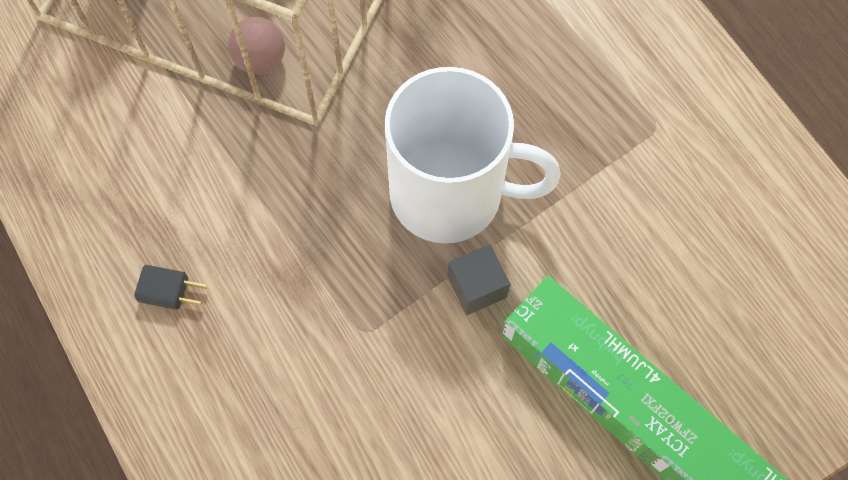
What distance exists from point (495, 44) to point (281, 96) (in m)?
0.172

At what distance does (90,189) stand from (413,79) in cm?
26.5

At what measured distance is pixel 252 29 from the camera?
2.437ft

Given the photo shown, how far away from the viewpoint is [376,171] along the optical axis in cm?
75.0

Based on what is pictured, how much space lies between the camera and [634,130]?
0.763m

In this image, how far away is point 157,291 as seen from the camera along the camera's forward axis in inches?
27.57

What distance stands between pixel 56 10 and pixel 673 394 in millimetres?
554

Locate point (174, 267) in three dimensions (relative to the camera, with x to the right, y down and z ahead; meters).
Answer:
(-0.179, 0.020, 0.723)

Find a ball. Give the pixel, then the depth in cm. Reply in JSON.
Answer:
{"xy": [258, 45], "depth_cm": 74.2}

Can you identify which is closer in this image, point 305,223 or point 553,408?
point 553,408

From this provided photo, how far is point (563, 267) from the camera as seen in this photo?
0.724 meters

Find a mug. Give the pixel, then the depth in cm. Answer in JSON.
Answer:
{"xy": [454, 143], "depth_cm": 75.4}

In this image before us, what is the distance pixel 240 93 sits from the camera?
0.765 meters

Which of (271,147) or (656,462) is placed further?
(271,147)

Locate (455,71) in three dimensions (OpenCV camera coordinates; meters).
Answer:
(0.021, -0.110, 0.656)

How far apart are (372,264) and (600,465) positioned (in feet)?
0.691

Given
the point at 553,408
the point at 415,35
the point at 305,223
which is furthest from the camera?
the point at 415,35

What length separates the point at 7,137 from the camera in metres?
0.759

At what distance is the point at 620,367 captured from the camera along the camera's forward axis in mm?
660
